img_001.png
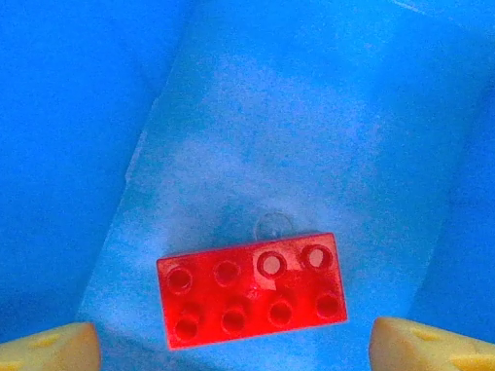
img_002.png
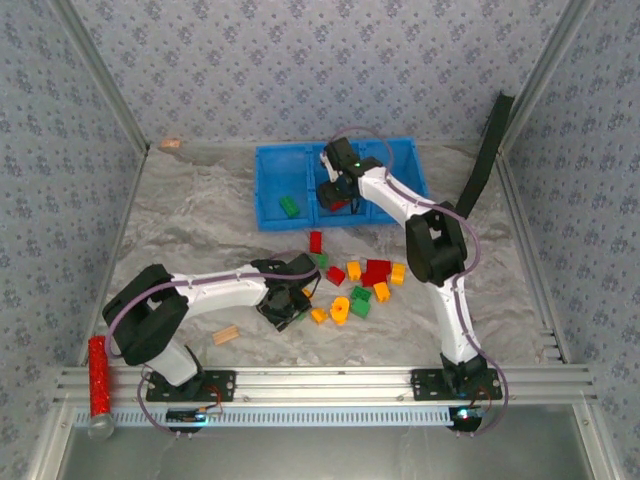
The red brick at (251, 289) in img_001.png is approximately 3 cm in width.
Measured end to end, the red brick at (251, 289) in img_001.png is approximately 6 cm.
